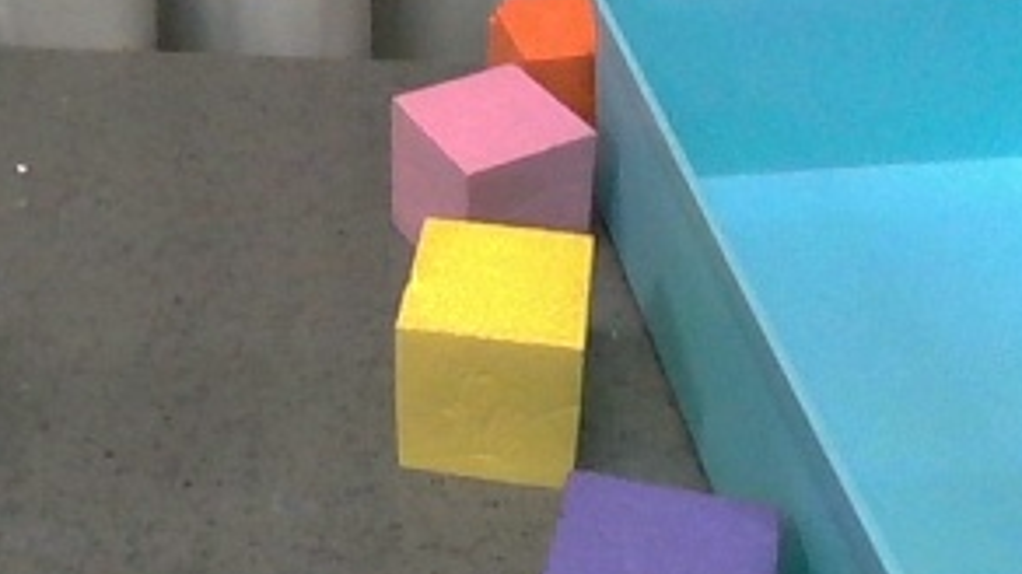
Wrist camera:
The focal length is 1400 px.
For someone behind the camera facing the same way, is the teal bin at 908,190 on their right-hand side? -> yes
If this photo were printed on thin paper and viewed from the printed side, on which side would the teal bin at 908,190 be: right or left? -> right
